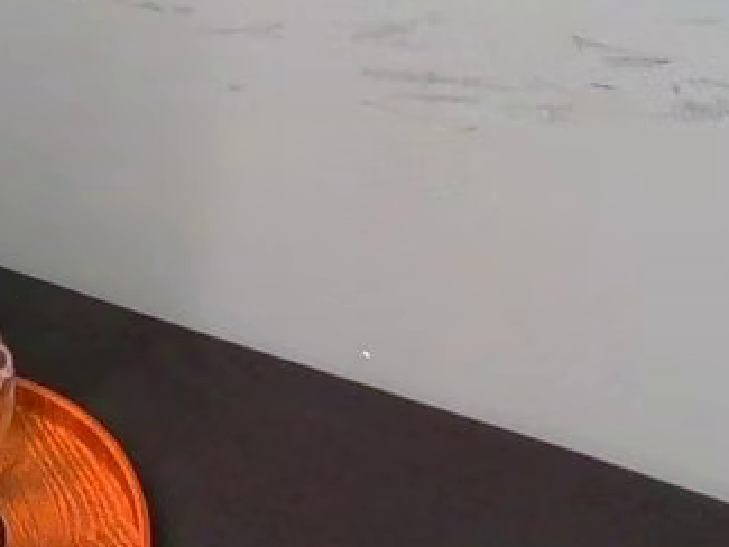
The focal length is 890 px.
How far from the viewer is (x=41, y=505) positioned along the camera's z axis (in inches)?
14.05

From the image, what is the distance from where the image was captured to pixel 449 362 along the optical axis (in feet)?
1.45

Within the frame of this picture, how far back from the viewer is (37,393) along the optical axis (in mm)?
421

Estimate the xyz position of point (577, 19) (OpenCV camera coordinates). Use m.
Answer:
(0.084, -0.099, 0.364)

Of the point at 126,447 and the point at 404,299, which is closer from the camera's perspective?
the point at 126,447

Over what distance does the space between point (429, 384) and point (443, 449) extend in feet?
0.15

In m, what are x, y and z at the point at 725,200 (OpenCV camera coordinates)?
(0.142, -0.028, 0.353)

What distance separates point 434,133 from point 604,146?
0.256 ft

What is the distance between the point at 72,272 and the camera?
57.1cm

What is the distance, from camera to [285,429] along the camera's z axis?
42.6 cm

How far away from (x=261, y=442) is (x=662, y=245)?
201 millimetres

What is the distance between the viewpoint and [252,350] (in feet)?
1.65

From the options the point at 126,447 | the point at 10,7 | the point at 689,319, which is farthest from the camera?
the point at 10,7

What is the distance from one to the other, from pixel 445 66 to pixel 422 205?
0.06m

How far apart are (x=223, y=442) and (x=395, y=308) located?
110 millimetres

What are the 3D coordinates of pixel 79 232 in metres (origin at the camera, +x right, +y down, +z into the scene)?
(-0.177, -0.025, 0.556)

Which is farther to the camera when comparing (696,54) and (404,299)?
(404,299)

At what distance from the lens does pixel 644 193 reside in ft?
1.21

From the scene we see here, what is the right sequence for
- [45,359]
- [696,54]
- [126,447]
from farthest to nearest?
[45,359] > [126,447] > [696,54]

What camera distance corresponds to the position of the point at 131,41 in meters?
0.49

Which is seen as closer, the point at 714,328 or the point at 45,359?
the point at 714,328

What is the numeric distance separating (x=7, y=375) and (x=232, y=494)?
0.12 m

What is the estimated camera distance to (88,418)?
1.324 feet
